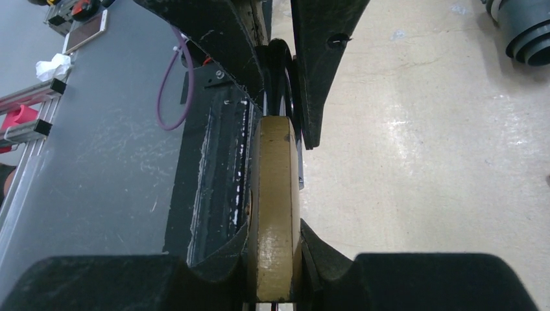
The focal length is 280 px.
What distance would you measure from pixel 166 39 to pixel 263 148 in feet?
1.887

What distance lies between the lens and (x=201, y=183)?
393 millimetres

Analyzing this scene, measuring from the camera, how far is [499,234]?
243 millimetres

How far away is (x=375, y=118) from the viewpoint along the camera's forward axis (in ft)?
1.072

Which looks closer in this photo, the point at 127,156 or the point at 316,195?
the point at 316,195

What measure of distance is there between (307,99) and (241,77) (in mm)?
30

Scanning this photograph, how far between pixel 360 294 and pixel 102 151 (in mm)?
590

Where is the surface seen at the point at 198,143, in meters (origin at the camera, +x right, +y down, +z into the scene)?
(-0.122, -0.023, 0.420)

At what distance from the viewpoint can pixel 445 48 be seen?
320mm

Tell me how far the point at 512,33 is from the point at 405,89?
4.03 inches

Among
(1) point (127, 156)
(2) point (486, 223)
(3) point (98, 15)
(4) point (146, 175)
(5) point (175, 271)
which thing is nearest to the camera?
(5) point (175, 271)

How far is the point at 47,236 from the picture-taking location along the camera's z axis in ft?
1.631

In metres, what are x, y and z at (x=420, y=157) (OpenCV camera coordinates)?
(0.146, -0.002, 0.292)

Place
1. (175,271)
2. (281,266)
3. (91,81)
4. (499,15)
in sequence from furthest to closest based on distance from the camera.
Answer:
(91,81) → (499,15) → (281,266) → (175,271)

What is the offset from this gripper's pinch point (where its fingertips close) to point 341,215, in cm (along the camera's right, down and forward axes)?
(6.9, 2.5, 15.9)

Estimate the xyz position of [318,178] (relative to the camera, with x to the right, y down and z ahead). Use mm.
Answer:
(46, 23, 331)

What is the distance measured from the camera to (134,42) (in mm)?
605

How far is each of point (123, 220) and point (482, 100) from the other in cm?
49.6

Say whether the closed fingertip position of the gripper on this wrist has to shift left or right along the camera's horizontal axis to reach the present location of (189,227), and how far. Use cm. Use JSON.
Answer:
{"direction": "left", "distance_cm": 11.8}

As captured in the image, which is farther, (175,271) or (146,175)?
(146,175)

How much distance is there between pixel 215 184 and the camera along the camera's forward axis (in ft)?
1.264

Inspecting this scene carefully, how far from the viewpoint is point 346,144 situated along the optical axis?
13.02 inches

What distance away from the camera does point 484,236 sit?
246 mm

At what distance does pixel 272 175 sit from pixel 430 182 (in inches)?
9.99

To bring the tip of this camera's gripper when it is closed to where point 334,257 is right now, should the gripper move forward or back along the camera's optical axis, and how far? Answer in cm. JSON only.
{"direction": "back", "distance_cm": 6.0}

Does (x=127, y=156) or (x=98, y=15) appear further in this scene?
(x=98, y=15)

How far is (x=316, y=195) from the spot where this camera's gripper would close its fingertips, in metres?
0.184
